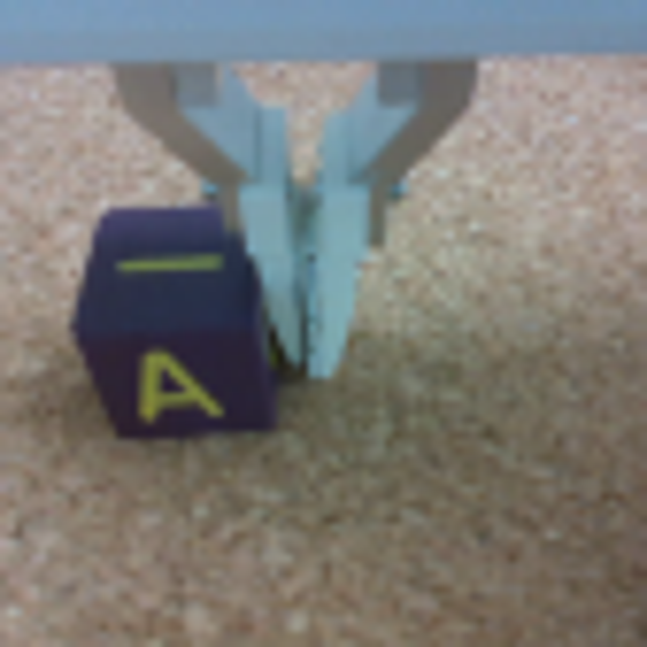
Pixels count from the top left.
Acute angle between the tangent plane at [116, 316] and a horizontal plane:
6°
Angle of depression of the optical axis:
49°
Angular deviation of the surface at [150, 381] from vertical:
1°
